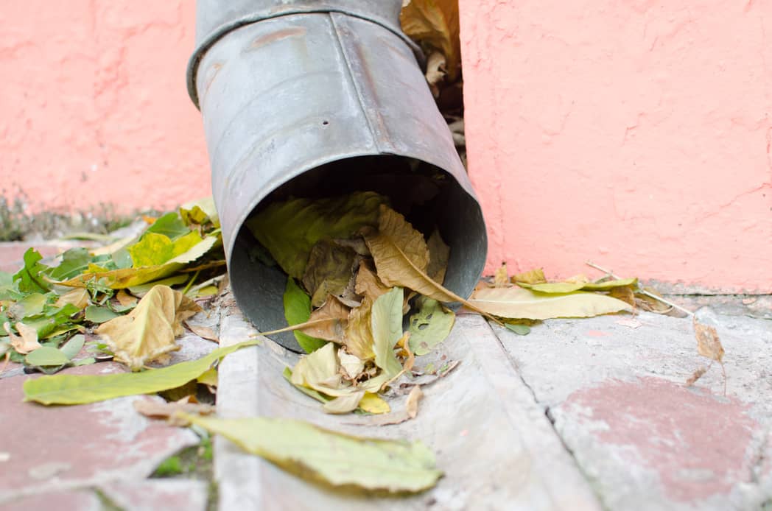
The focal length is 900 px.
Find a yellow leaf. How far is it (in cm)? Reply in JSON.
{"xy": [544, 304], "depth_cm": 44.1}
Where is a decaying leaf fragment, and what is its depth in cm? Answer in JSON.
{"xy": [331, 452], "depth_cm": 30.5}
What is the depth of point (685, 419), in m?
0.340
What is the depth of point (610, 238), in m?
0.477
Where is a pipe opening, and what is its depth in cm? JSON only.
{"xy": [403, 194], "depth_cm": 48.8}
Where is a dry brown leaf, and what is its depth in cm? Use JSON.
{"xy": [406, 258], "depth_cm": 42.7}
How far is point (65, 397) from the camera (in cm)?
34.2
